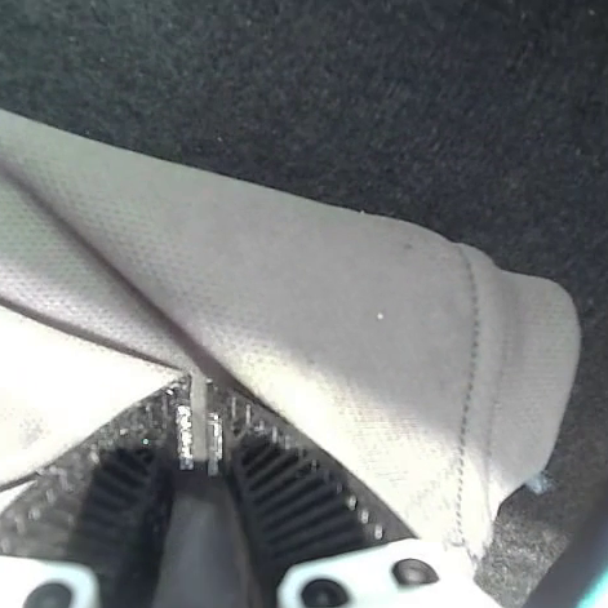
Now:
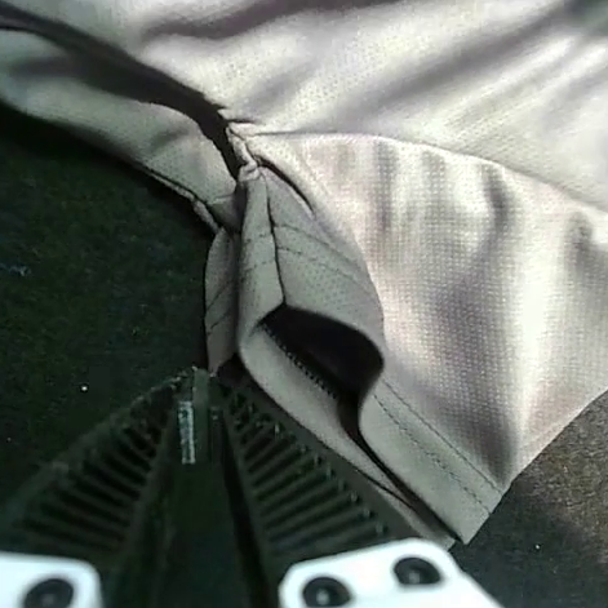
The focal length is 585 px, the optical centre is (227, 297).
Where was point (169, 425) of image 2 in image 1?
on the gripper
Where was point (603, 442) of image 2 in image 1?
out of view
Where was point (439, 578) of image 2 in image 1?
on the gripper
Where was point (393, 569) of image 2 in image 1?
on the gripper
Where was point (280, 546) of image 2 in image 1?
on the gripper
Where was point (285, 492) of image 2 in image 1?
on the gripper
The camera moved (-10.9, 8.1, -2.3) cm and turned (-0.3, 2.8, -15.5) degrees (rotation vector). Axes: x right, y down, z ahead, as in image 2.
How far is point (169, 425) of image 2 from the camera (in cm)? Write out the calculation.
Match in image 1: it moves with the camera, so can't triangulate
Estimated depth ≈ 11.5 cm
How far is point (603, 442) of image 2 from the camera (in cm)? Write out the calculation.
Match in image 1: out of view, so can't triangulate
Estimated depth ≈ 19.6 cm
